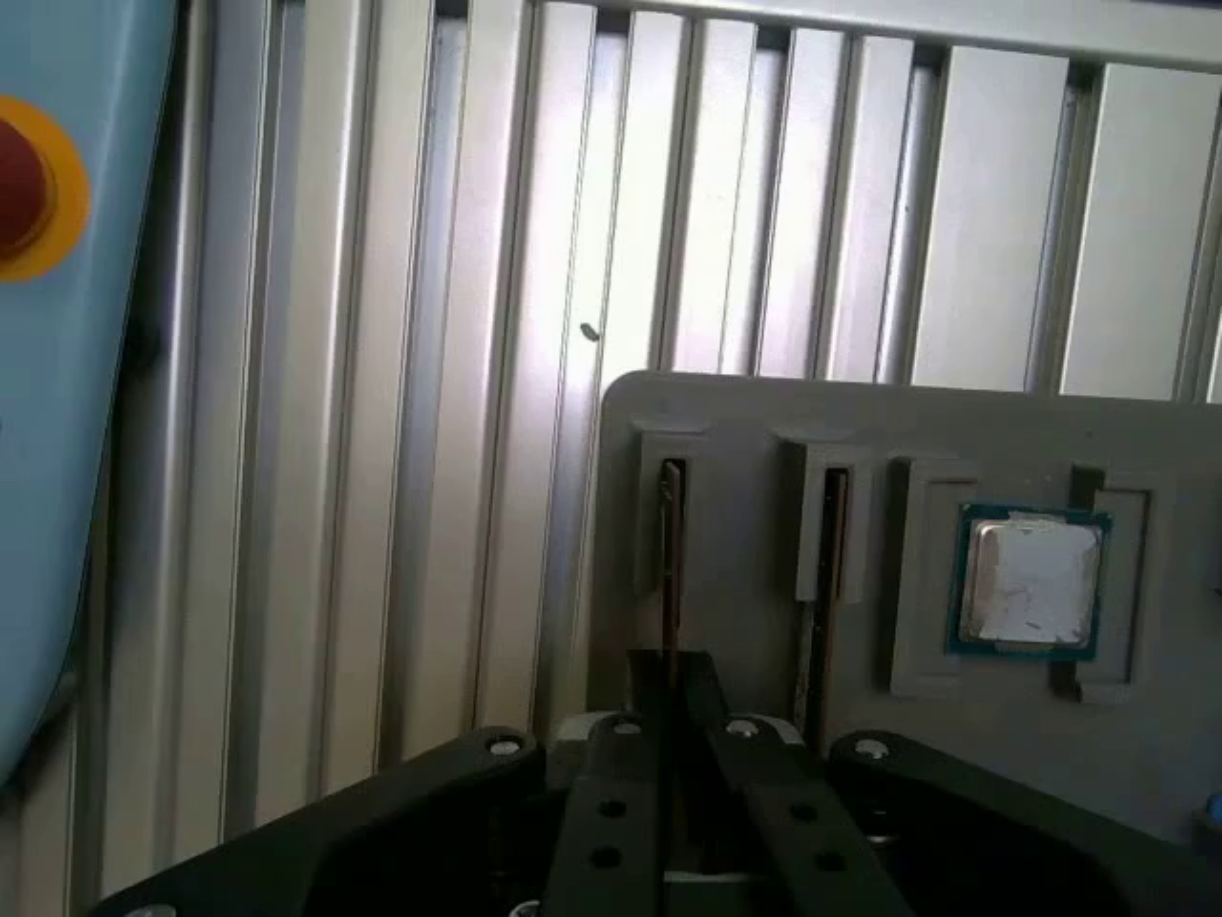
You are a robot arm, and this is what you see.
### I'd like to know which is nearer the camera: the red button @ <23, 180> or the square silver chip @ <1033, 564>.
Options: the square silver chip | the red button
the red button

